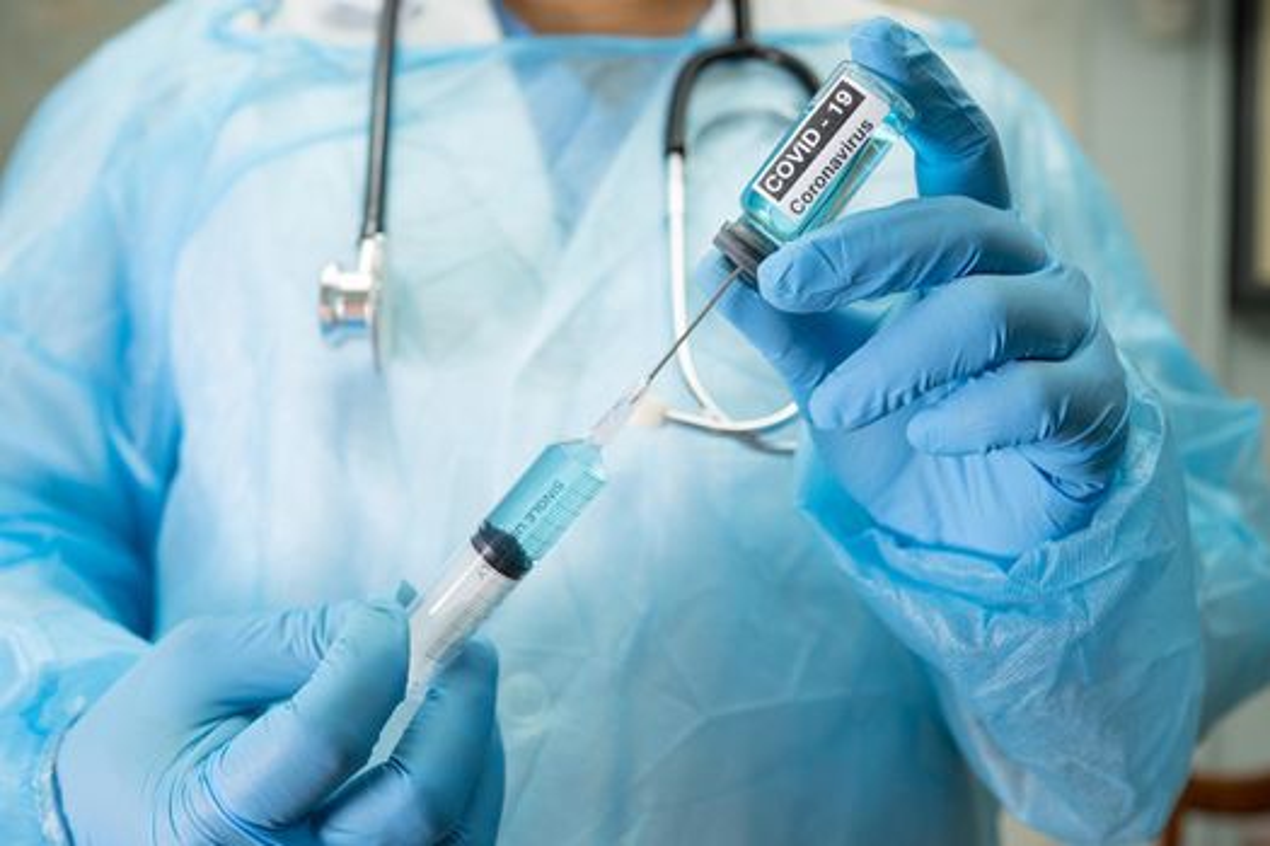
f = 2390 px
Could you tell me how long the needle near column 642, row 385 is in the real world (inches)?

2.1in

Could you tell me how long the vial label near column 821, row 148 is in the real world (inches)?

1.2in

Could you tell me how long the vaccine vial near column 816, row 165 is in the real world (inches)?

1.9in

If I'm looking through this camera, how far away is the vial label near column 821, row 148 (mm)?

495mm

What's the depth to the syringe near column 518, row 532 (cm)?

52.1cm

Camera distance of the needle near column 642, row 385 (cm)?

55.0cm

